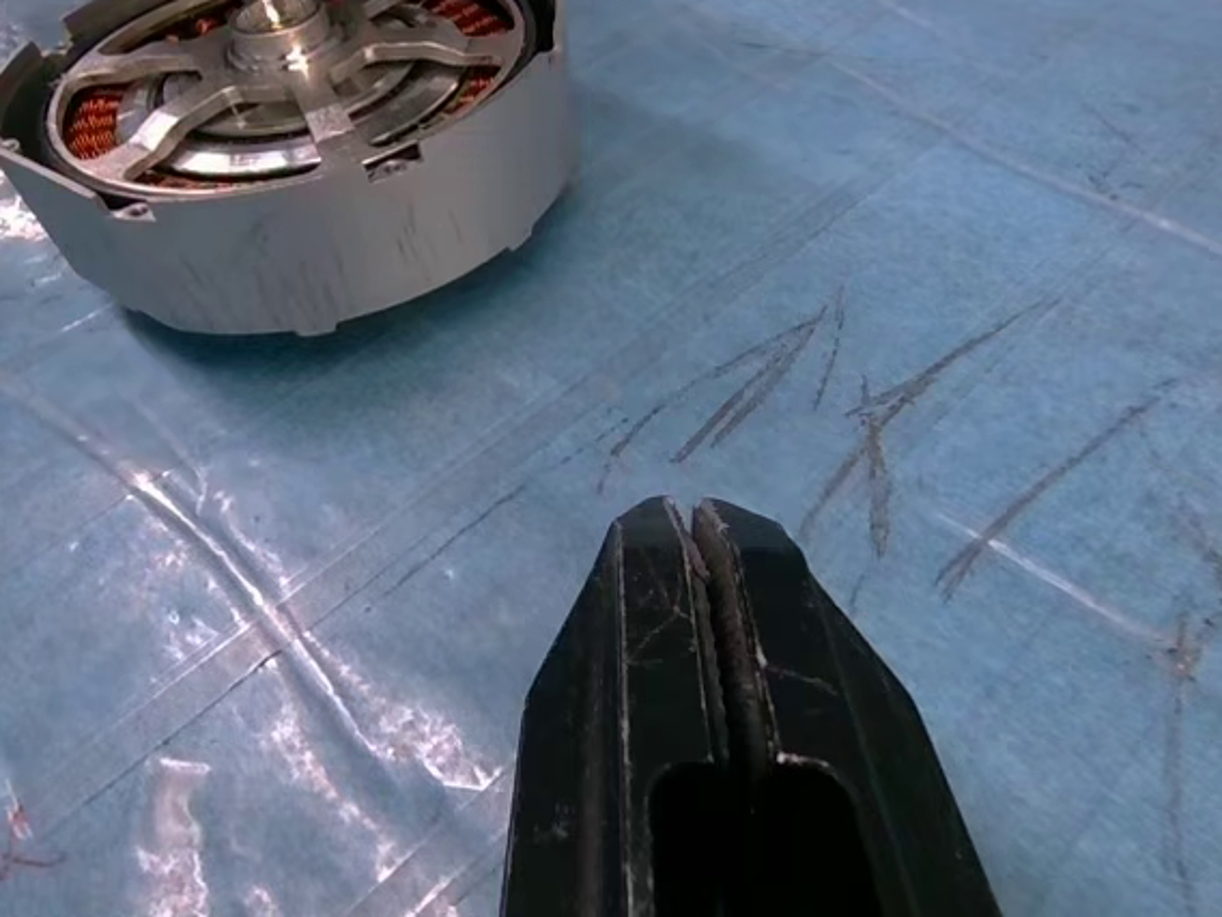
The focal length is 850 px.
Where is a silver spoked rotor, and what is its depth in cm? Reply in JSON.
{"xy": [285, 74], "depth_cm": 14.3}
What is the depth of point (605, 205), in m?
0.161
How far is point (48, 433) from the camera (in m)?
0.140
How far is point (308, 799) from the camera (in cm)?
9.7
